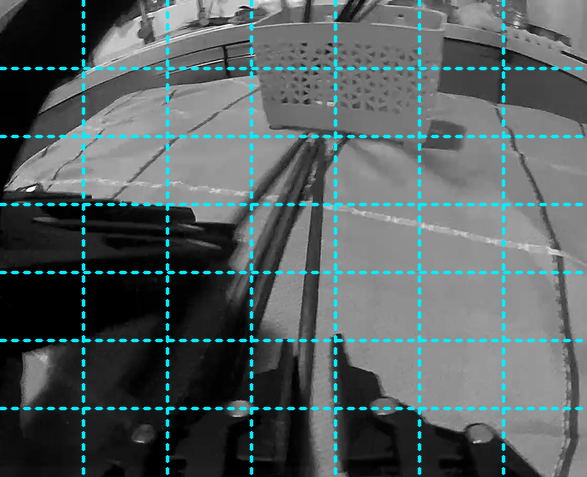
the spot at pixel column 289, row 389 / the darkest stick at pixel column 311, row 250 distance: 88 mm.
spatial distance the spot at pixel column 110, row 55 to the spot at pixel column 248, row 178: 1235 mm.
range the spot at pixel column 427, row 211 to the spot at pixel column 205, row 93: 388 mm.
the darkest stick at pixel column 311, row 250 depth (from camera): 166 mm.
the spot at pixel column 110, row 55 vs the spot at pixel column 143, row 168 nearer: The spot at pixel column 143, row 168.
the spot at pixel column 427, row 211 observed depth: 180 mm.
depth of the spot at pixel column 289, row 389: 89 mm.
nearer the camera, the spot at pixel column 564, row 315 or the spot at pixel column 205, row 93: The spot at pixel column 564, row 315.
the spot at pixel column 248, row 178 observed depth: 226 mm.
